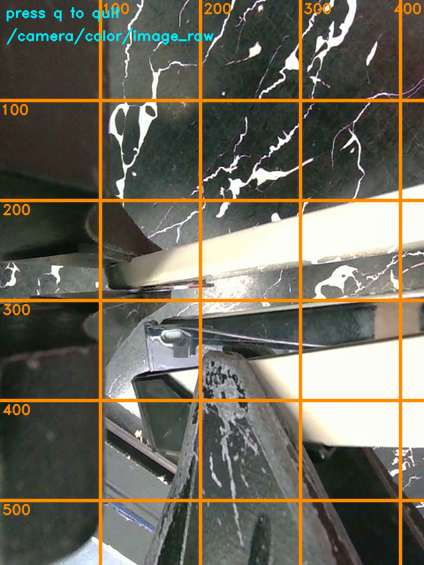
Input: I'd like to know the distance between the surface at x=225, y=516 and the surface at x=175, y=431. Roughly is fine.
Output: roughly 33 millimetres
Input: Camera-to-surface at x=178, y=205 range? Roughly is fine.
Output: roughly 218 millimetres
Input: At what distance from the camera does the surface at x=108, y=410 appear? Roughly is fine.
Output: roughly 301 millimetres
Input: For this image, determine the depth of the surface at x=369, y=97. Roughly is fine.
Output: roughly 181 millimetres
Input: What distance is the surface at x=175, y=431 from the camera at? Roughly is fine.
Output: roughly 102 millimetres
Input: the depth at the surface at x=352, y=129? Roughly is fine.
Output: roughly 188 millimetres
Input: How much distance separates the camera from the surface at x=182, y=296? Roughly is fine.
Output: roughly 241 millimetres
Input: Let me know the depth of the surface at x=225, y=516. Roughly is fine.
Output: roughly 73 millimetres
